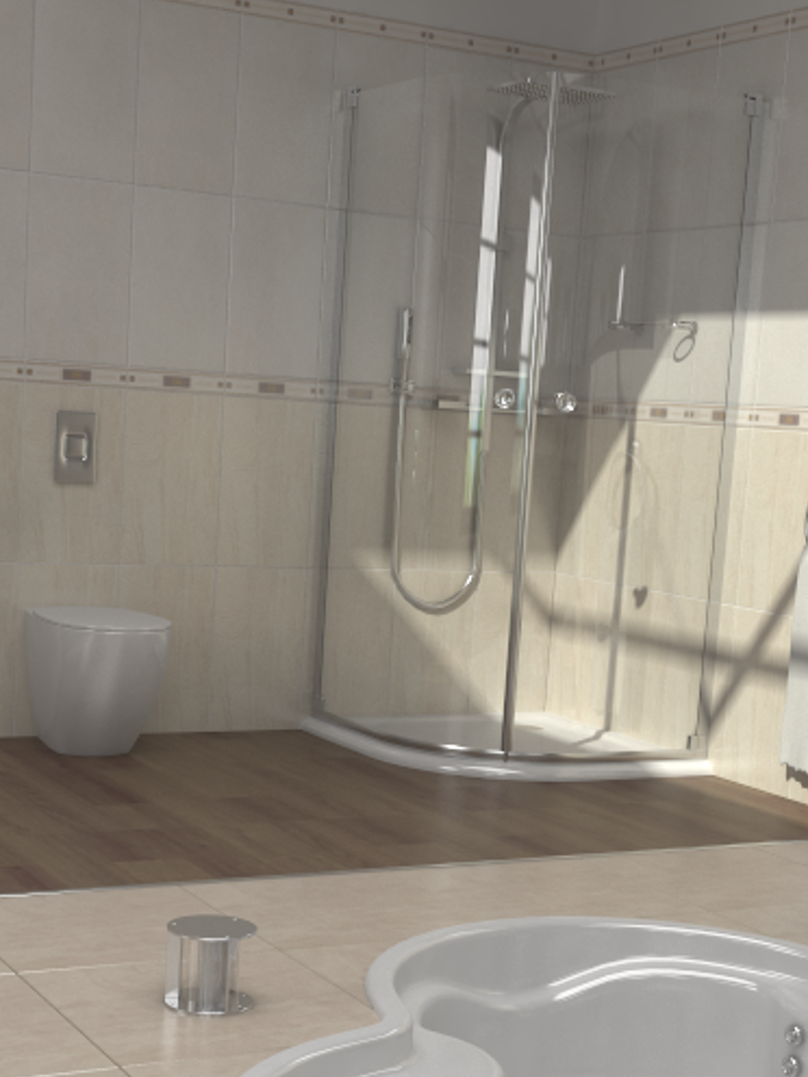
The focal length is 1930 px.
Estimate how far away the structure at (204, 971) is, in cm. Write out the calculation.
Edge pixels: (210, 914), (210, 1014)
True size ≈ 16.7 cm
Apparent size = 1014 - 914 = 100 px
Distance from the camera = focal length · true size / apparent size = 1930 · 16.7 / 100 = 322.3 cm
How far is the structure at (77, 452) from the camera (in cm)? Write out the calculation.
Edge pixels: (75, 411), (74, 484)
True size ≈ 20.8 cm
Apparent size = √((75 - 74)² + (484 - 411)²) = 73 px
Distance from the camera = focal length · true size / apparent size = 1930 · 20.8 / 73 = 549.9 cm
